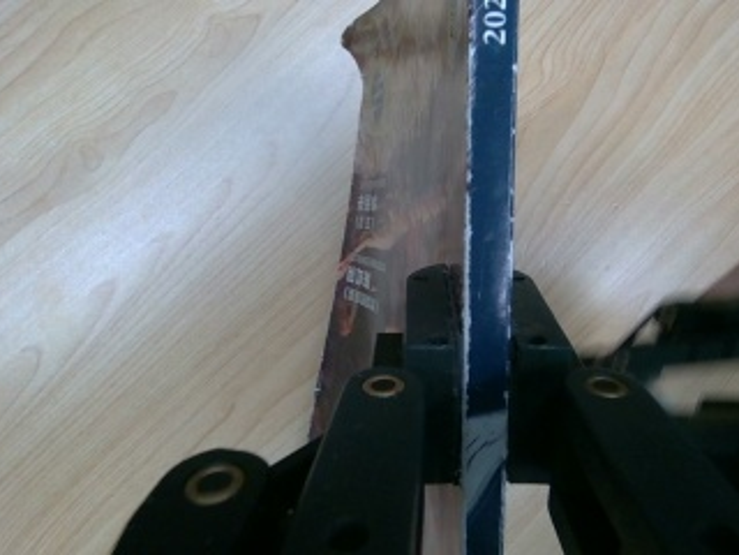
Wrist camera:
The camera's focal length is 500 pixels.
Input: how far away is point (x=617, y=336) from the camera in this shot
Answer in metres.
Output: Approx. 0.308 metres
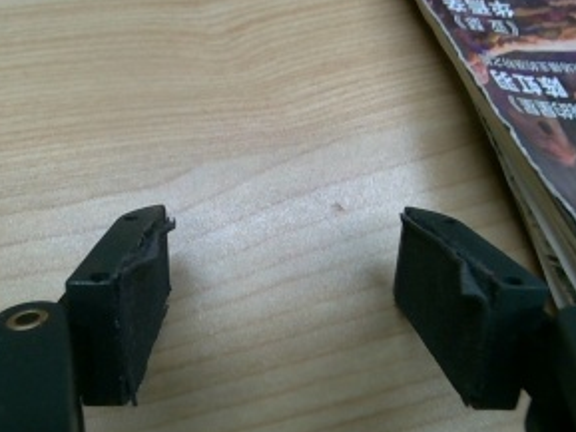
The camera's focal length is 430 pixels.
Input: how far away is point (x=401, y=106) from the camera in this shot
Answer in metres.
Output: Approx. 0.131 metres
